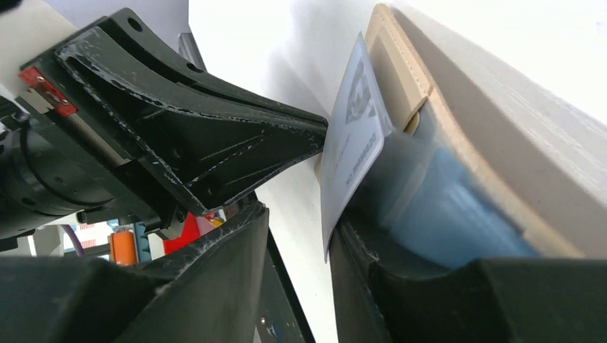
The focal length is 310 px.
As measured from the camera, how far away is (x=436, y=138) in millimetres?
94

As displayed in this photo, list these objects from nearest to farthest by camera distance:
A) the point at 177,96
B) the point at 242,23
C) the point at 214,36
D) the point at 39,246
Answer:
the point at 177,96 → the point at 242,23 → the point at 214,36 → the point at 39,246

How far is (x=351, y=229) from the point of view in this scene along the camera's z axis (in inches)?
3.95

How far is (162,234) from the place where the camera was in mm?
161

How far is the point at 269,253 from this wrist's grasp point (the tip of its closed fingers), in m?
0.18

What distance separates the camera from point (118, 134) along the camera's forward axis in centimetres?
13.1

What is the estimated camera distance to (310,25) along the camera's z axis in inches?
7.20

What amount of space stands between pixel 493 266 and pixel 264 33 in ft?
0.81

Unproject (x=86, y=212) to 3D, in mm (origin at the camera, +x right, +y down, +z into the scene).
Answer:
(-127, 25, 180)

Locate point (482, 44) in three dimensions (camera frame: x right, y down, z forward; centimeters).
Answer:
(5.8, -4.0, 9.7)

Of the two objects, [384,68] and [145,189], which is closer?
[384,68]

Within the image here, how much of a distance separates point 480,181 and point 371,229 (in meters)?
0.04

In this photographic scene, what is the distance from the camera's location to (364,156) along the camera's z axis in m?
0.09

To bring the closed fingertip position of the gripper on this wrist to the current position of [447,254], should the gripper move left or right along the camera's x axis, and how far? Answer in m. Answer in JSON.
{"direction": "right", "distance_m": 0.044}

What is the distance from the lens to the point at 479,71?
99 millimetres

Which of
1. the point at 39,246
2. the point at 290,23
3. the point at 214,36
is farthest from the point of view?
the point at 39,246

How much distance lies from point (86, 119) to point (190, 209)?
66 millimetres

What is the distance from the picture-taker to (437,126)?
94 millimetres

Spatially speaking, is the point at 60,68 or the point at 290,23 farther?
the point at 290,23

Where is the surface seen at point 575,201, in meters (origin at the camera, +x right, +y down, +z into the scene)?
(0.073, 0.008, 0.081)

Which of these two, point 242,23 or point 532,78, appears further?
point 242,23

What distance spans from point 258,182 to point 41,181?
108 mm

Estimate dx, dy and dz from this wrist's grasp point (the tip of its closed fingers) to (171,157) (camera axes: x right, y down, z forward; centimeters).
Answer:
(-6.1, -2.4, 0.1)

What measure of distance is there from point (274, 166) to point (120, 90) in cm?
8.1

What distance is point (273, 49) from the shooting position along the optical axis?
231mm

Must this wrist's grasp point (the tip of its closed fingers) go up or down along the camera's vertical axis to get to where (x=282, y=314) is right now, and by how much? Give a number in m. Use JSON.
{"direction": "down", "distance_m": 0.122}

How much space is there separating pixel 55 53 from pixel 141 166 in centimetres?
5.8
